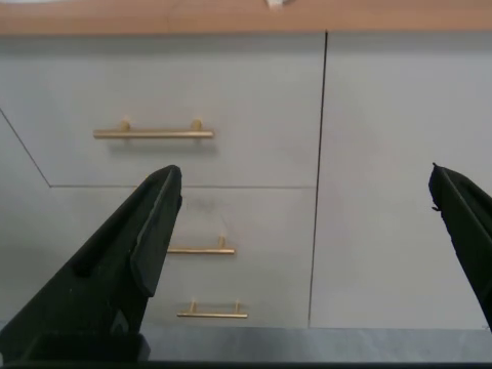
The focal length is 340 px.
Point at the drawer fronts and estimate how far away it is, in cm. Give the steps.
Pixel: (152, 113)
Edge pixels: (6, 115), (317, 110)
Size in pixels = √((317 - 6)² + (115 - 110)²) = 311 px
Actual size ≈ 37.6 cm
Depth = focal length × actual size / size in pixels = 340 × 37.6 / 311 = 41.1 cm
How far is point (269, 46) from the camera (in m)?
0.336
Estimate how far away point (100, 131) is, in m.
0.386
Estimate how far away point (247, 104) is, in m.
0.384
